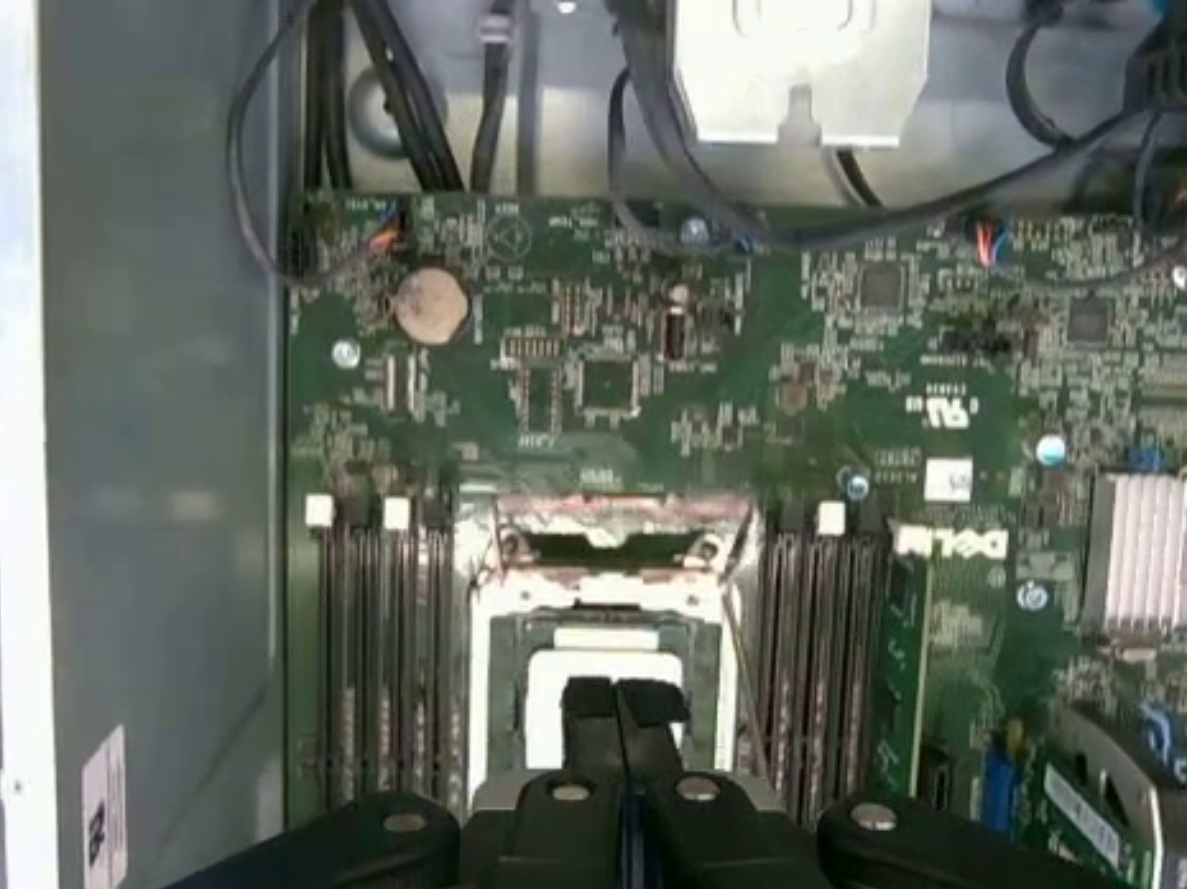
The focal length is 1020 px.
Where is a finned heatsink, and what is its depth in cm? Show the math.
Location: (1178, 542)
Opposite edges: (1178, 628), (1182, 475)
Size in the image = sqrt((1182 - 1178)^2 + (628 - 475)^2) = 153 px
Actual size: about 4.4 cm
Distance = focal length * actual size / size in the image = 1020 * 4.4 / 153 = 29.3 cm
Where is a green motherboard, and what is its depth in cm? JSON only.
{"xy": [950, 435], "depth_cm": 28.4}
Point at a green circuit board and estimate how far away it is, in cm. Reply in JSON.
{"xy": [899, 381], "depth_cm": 28.3}
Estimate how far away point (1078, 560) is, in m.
0.288
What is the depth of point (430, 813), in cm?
11.0
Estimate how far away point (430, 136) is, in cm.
28.6
